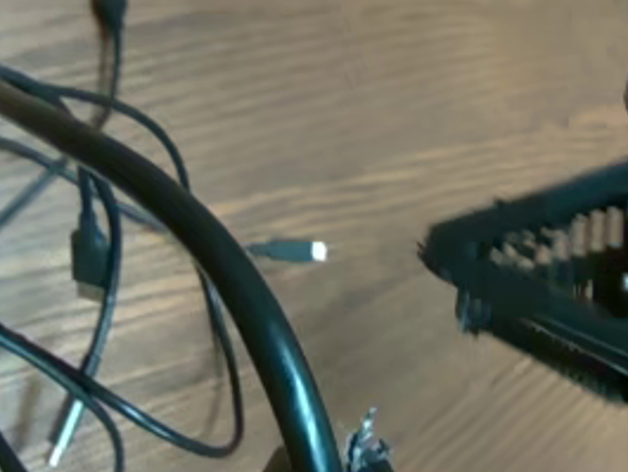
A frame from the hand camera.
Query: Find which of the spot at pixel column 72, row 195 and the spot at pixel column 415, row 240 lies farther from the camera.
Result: The spot at pixel column 415, row 240
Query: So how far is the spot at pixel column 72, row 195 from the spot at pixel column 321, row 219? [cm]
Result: 15.6 cm
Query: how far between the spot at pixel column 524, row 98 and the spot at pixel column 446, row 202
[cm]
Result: 16.3 cm
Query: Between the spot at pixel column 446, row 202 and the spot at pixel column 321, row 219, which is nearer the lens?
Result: The spot at pixel column 321, row 219
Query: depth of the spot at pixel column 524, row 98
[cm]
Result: 65.8 cm
